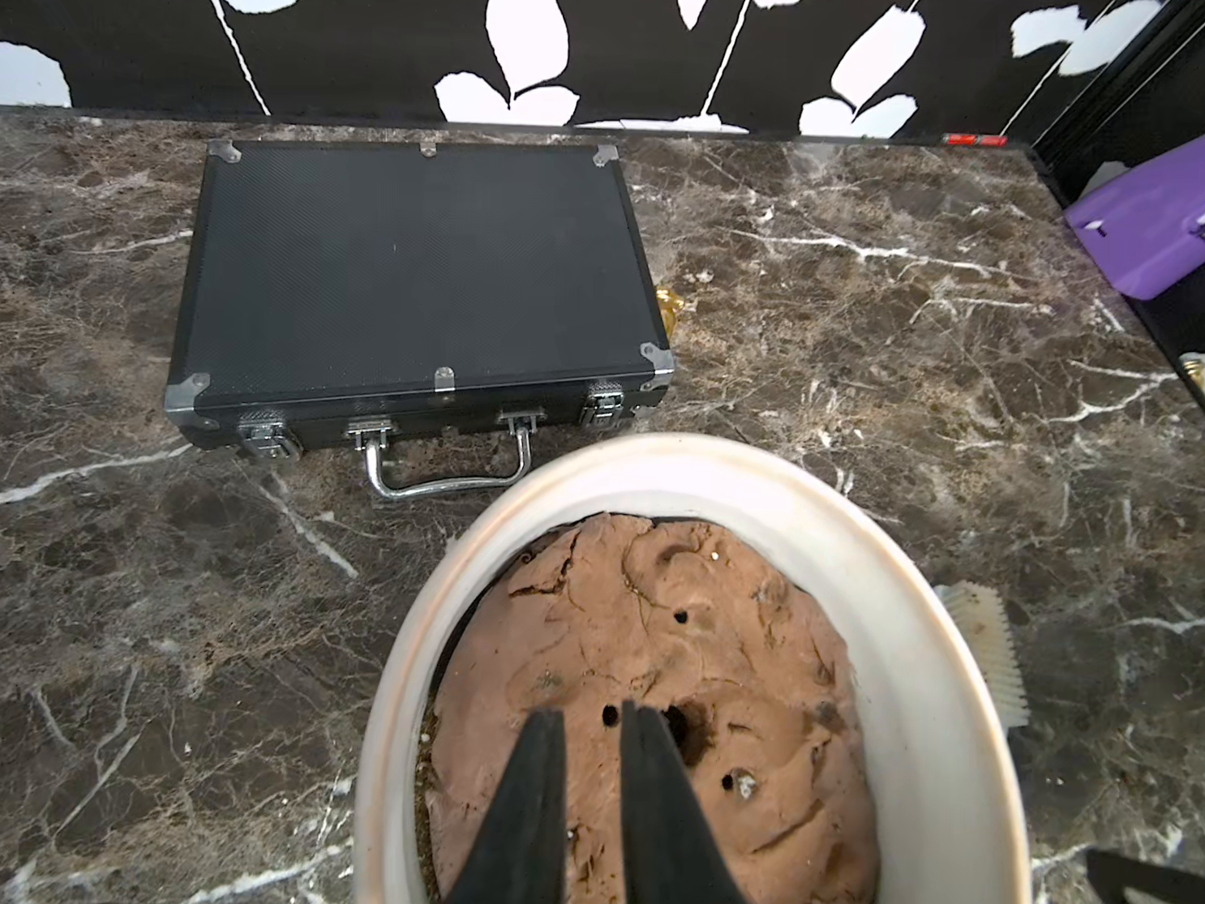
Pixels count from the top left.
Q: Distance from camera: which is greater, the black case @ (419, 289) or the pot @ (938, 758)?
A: the black case
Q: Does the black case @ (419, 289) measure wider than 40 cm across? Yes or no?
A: no
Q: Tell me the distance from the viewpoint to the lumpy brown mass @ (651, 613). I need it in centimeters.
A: ~22.7 cm
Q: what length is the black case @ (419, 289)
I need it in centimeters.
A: ~29.0 cm
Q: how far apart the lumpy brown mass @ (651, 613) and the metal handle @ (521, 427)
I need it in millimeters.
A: ~174 mm
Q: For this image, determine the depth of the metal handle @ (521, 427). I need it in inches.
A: ~14.5 in
